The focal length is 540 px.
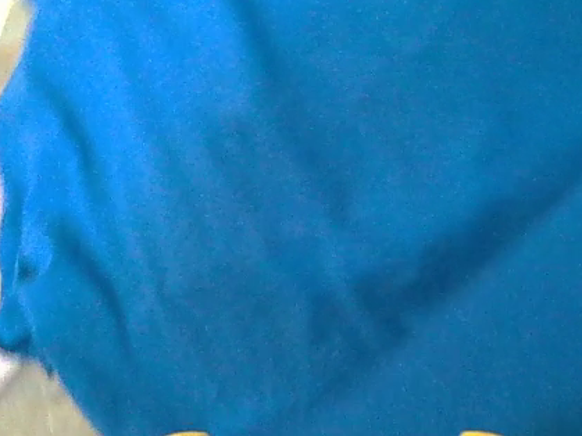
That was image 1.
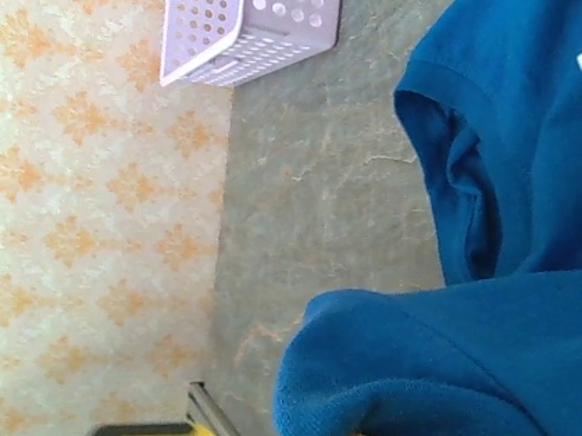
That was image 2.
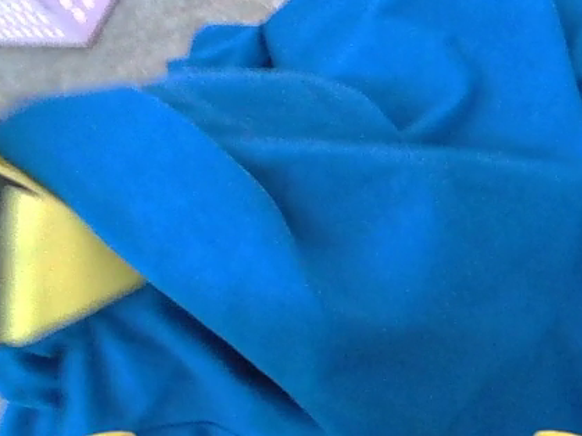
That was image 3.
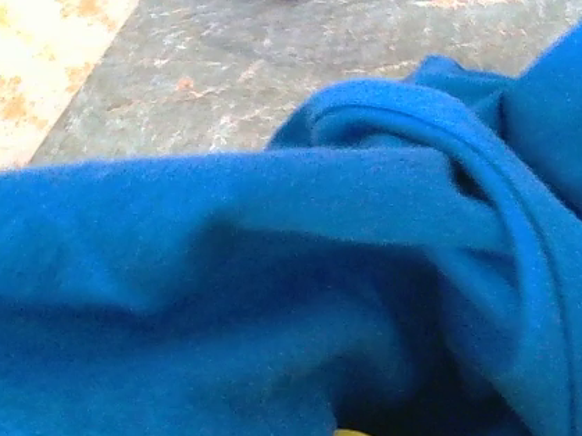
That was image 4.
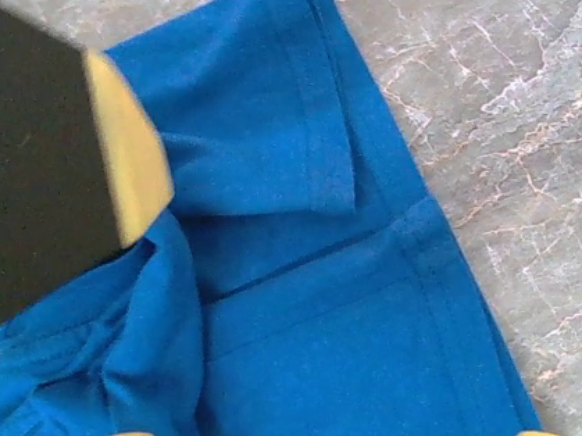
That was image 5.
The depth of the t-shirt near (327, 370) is 20.5 centimetres.
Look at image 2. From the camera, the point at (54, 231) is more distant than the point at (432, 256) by 32.9 centimetres.
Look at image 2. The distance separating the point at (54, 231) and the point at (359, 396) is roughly 61.9 centimetres.
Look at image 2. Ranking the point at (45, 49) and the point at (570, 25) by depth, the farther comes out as the point at (45, 49).
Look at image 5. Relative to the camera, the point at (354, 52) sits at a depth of 23.6 centimetres.
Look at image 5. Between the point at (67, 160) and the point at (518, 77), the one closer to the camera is the point at (67, 160).
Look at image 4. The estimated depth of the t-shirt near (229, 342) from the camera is 7.3 centimetres.
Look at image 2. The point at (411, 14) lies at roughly 34.3 centimetres from the camera.
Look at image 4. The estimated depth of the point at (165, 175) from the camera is 6.8 centimetres.
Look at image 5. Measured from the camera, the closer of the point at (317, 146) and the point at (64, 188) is the point at (64, 188).
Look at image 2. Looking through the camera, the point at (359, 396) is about 8.2 centimetres away.
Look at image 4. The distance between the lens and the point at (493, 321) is 8.0 centimetres.
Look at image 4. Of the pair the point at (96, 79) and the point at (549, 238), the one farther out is the point at (96, 79).
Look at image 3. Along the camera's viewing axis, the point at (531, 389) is 18.5 centimetres out.
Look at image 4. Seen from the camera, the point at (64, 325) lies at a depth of 6.6 centimetres.
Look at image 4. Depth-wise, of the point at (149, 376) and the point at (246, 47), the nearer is the point at (149, 376).
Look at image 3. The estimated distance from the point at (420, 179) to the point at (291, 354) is 7.2 centimetres.
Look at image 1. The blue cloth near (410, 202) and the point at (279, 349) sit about 10.2 centimetres from each other.
